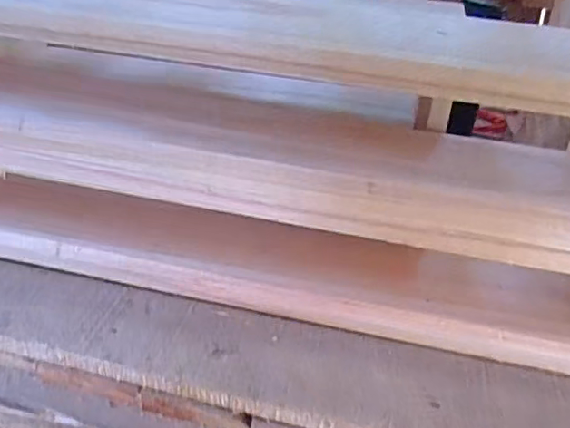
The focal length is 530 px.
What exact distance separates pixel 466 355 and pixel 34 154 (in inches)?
15.14

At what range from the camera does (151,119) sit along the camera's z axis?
415 millimetres

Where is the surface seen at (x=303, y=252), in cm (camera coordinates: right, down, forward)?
(1.6, 3.3, 45.1)

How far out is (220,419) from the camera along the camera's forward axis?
16.16 inches

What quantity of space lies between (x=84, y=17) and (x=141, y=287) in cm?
23.4

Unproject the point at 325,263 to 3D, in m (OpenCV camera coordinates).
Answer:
(0.034, 0.042, 0.450)

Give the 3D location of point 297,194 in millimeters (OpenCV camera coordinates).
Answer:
(9, -14, 386)

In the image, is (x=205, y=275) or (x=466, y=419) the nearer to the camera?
(x=466, y=419)

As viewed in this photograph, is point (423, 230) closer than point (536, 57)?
No

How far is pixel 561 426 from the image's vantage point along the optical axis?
14.94 inches

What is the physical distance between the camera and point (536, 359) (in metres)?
0.423

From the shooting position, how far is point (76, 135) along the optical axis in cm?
41.7

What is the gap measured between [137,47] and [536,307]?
1.243 feet

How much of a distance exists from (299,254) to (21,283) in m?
0.249

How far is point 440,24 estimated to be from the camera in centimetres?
36.6

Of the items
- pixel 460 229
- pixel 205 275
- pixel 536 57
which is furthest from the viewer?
pixel 205 275

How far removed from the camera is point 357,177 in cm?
37.1

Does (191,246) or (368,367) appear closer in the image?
(368,367)

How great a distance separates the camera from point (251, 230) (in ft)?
1.513

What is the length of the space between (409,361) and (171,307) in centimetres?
20.5

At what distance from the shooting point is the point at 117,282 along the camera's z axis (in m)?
0.479

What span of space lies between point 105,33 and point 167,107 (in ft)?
0.345

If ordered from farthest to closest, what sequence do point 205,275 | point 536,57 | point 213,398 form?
1. point 205,275
2. point 213,398
3. point 536,57
